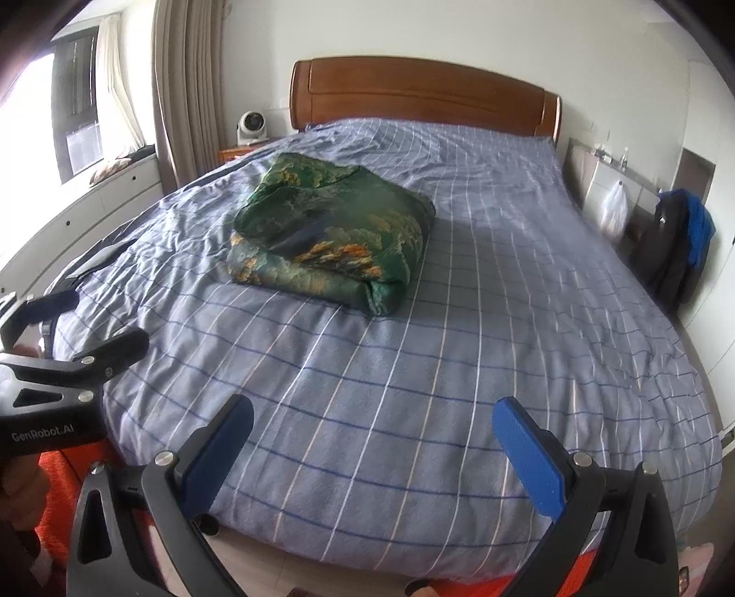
How far from the wooden headboard at (422, 98) is point (462, 142)? A rough figure will do.
They're about 0.44 metres apart.
How far away from the viewer does the wooden headboard at (422, 98) sit? A rough figure will do.
It's 1.37 metres away.
Tell me whether the green patterned garment at (335, 239) is closer to the camera than point (167, 203). Reply YES or NO.
YES
Give me the depth of point (501, 539). A rough figure will do.
That's 0.16 metres.
In terms of depth, which comes first from the camera: the blue checked bedspread at (414, 368) or point (462, 142)?
Going with the blue checked bedspread at (414, 368).
